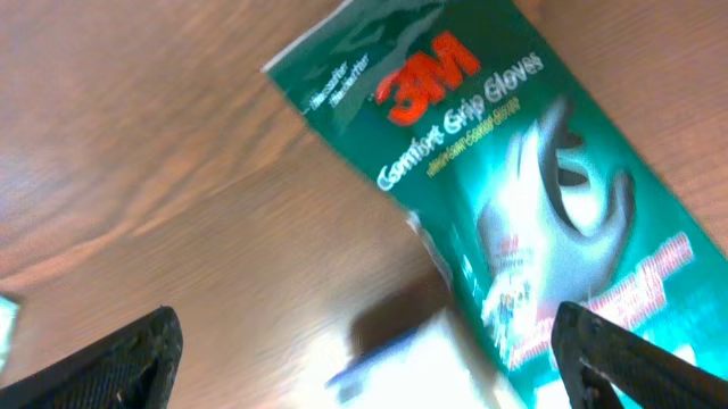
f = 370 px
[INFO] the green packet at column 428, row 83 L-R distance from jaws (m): right 0.037
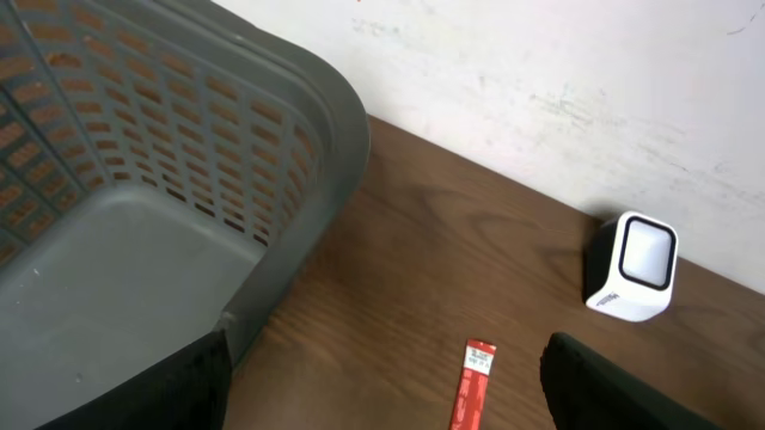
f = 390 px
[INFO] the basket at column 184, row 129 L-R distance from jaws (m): left 0.169
